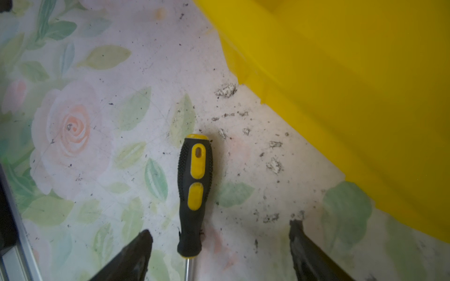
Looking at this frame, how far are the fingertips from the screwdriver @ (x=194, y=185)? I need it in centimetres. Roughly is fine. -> 3
